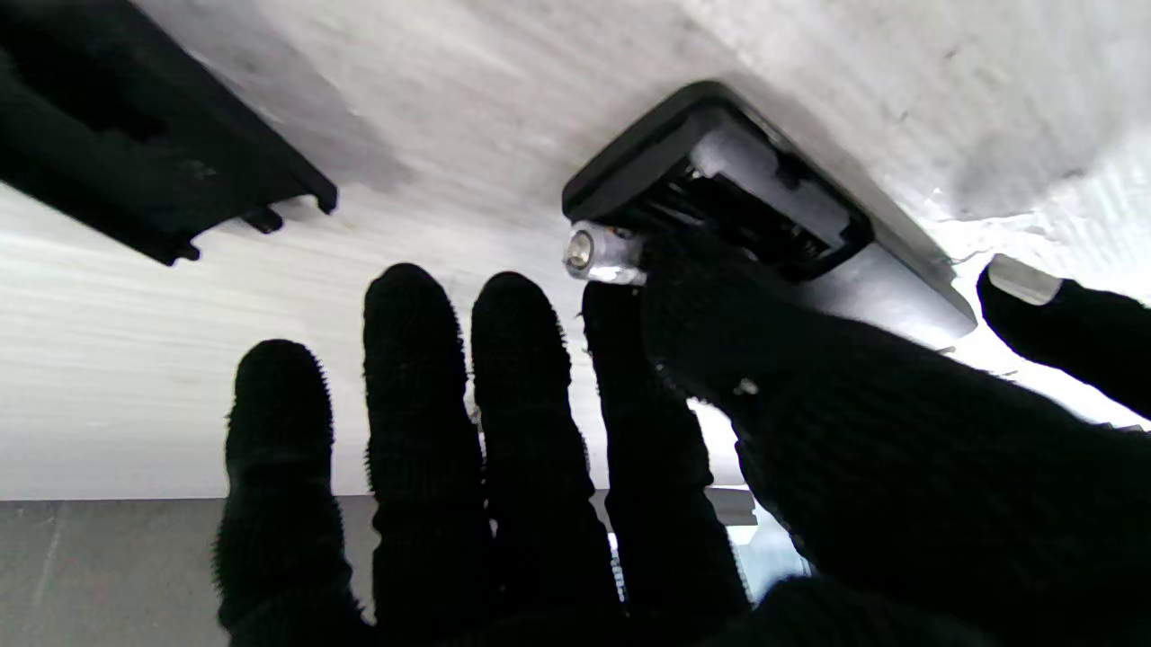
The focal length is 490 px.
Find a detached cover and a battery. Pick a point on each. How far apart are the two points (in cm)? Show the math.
Detached cover: pixel (155, 172), depth ≈ 7.6 cm
Battery: pixel (597, 255), depth ≈ 8.9 cm
Offset in the image plane ≈ 7.1 cm
Depth offset = 8.9 - 7.6 = 1.3 cm
Distance = sqrt(offset in the image plane^2 + depth offset^2) = sqrt(7.1^2 + 1.3^2) = 7.2 cm
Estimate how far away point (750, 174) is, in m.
0.082
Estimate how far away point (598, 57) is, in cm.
7.1
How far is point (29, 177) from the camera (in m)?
0.070
